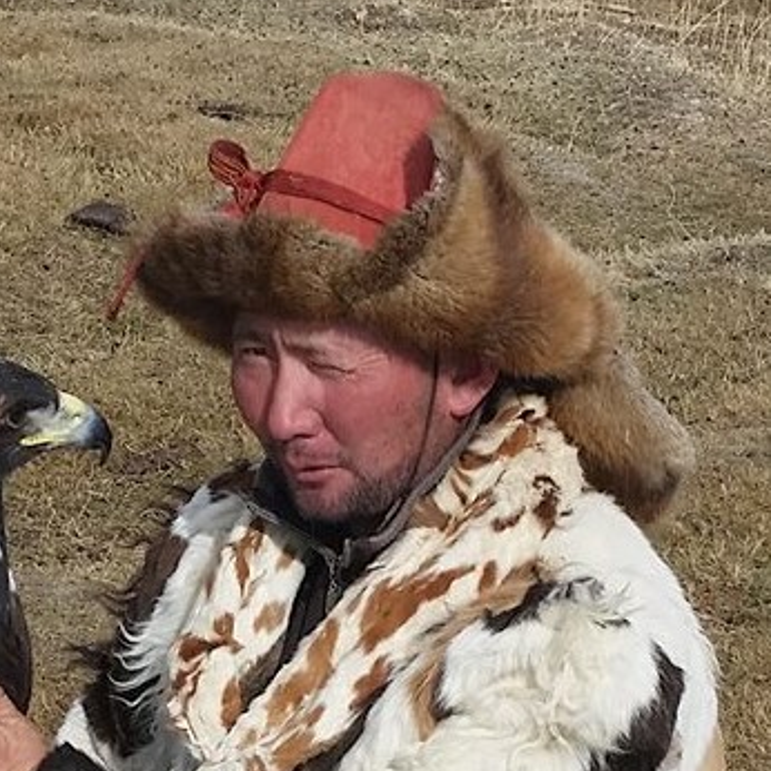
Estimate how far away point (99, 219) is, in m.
11.156
